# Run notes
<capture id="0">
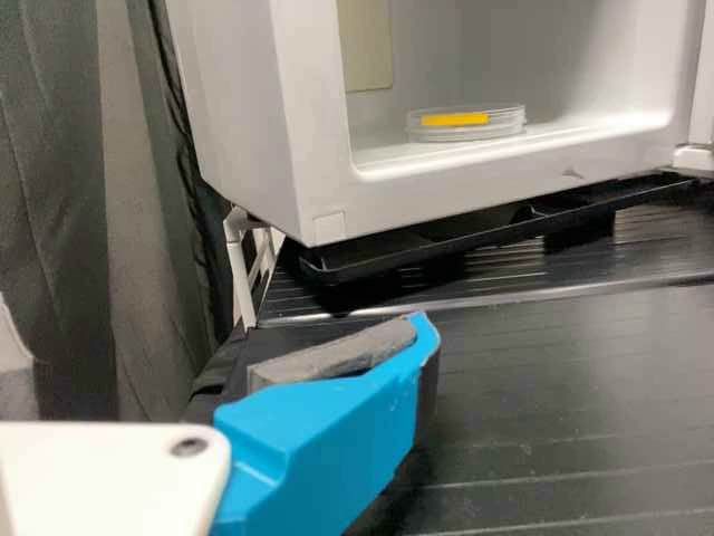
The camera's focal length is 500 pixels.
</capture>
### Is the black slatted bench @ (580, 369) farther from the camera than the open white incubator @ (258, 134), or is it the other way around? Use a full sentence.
Measured from the camera, the farther of the black slatted bench @ (580, 369) and the open white incubator @ (258, 134) is the open white incubator.

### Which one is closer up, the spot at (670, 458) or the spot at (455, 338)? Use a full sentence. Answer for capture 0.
From the camera's viewpoint, the closer of the spot at (670, 458) and the spot at (455, 338) is the spot at (670, 458).

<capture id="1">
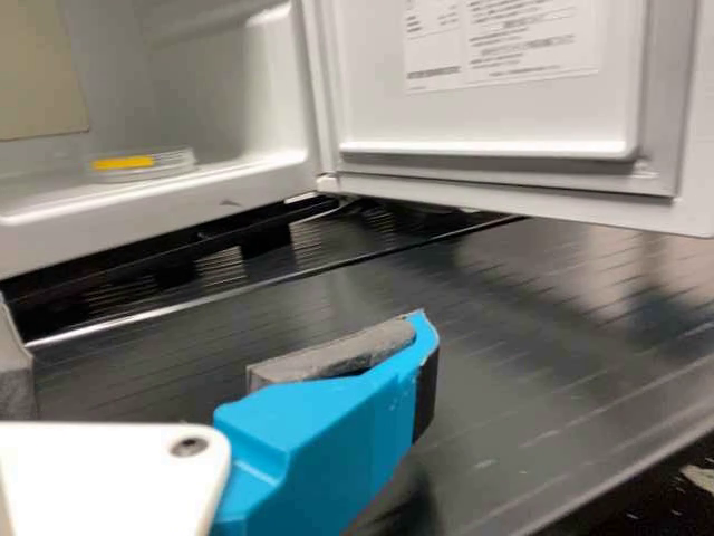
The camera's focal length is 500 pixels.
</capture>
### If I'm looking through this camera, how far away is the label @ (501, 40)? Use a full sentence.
The z-distance from the camera to the label @ (501, 40) is 320 mm.

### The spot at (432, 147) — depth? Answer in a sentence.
The camera's distance to the spot at (432, 147) comes out to 380 mm.

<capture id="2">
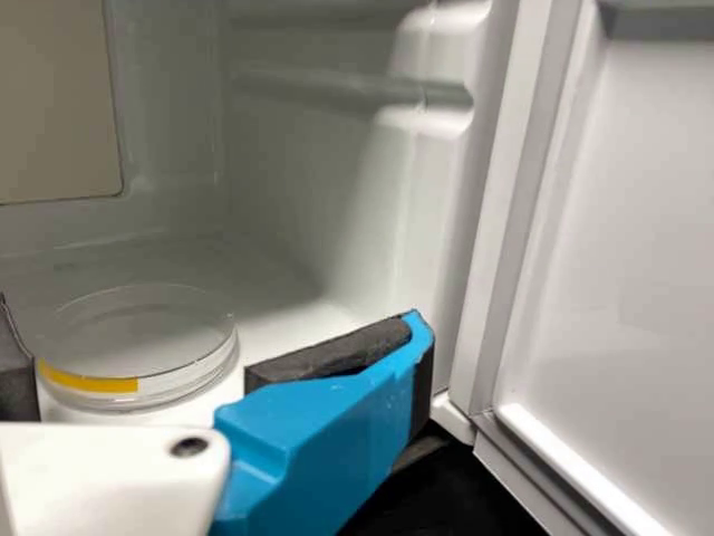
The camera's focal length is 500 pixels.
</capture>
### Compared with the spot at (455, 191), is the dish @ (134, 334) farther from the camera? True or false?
true

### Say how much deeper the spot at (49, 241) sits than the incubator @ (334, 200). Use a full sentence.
With the incubator @ (334, 200) set to zero depth, the spot at (49, 241) sits at 74 mm.

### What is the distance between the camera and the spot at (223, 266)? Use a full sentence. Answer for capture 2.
As far as I can tell, the spot at (223, 266) is 410 mm from the camera.

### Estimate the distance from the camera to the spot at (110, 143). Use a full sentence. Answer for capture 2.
Measured from the camera, the spot at (110, 143) is 403 mm away.

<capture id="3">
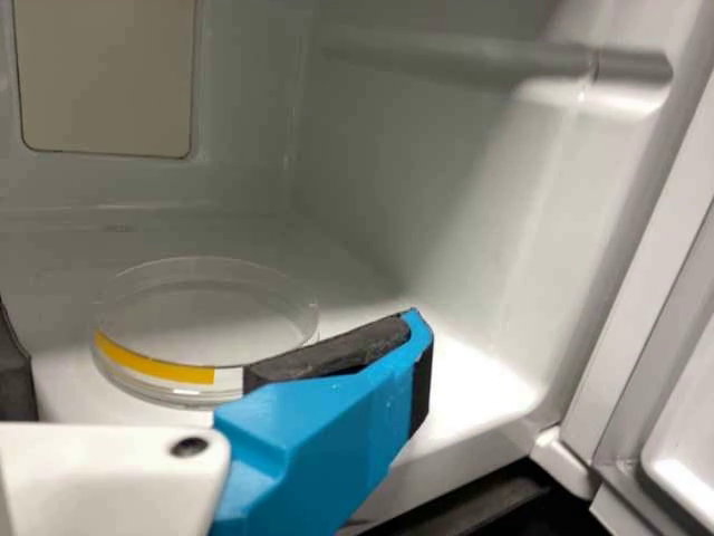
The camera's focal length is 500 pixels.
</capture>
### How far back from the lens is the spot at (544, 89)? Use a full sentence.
The distance from the camera to the spot at (544, 89) is 224 mm.

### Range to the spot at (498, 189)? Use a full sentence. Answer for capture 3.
The distance between the lens and the spot at (498, 189) is 250 mm.

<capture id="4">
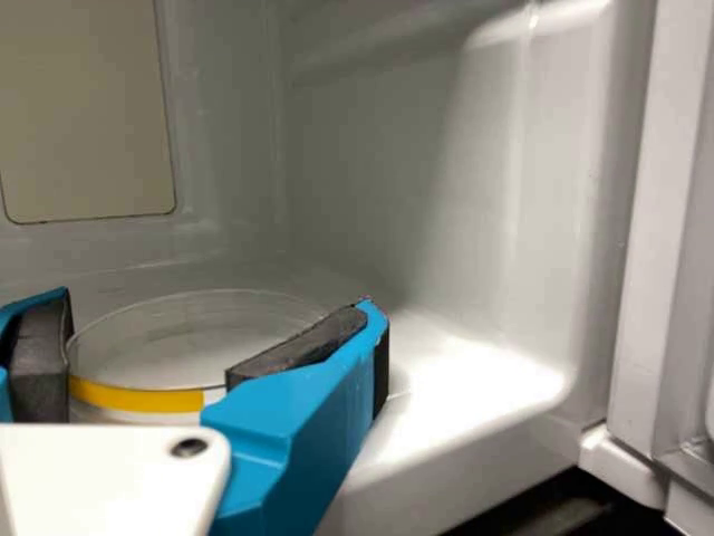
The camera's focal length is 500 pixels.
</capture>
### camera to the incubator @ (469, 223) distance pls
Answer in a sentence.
The camera's distance to the incubator @ (469, 223) comes out to 222 mm.

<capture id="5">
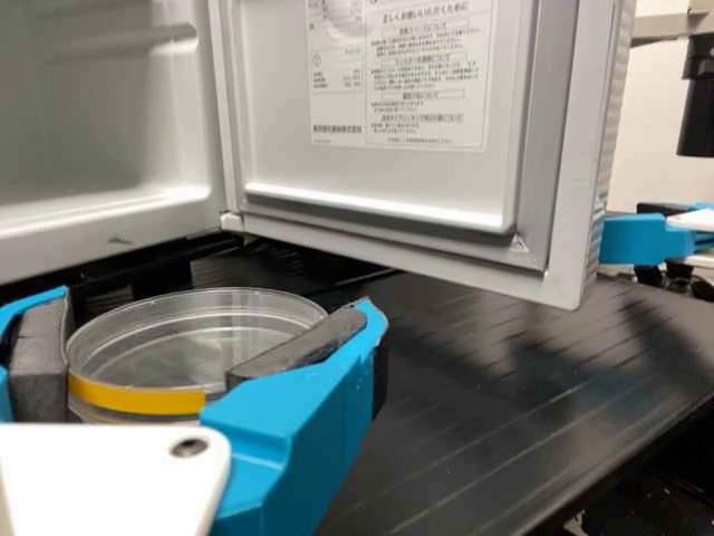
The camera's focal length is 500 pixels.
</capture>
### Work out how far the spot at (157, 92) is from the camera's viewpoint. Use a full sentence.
The range from the camera to the spot at (157, 92) is 489 mm.

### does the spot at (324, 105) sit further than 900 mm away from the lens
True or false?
false

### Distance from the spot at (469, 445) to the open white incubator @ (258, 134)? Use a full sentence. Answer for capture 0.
The 3D distance between the open white incubator @ (258, 134) and the spot at (469, 445) comes to 201 mm.

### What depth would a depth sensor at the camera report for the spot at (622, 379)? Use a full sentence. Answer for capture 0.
Relative to the camera, the spot at (622, 379) sits at a depth of 204 mm.

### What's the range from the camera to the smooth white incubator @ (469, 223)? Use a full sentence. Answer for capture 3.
The range from the camera to the smooth white incubator @ (469, 223) is 268 mm.

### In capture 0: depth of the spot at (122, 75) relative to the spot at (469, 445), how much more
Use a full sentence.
The spot at (122, 75) is farther from the camera than the spot at (469, 445) by 551 mm.

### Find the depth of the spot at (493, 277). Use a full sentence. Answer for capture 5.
The range from the camera to the spot at (493, 277) is 313 mm.

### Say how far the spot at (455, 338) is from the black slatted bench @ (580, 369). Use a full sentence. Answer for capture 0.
The real-world distance between the spot at (455, 338) and the black slatted bench @ (580, 369) is approximately 57 mm.

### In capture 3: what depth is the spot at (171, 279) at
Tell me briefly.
The spot at (171, 279) is at a depth of 274 mm.

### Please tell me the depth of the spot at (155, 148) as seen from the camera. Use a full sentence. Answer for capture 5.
The distance from the camera to the spot at (155, 148) is 512 mm.

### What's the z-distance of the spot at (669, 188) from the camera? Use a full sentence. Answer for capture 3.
From the lens, the spot at (669, 188) is about 187 mm away.

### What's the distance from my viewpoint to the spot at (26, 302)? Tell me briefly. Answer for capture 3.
The camera depth at the spot at (26, 302) is 248 mm.

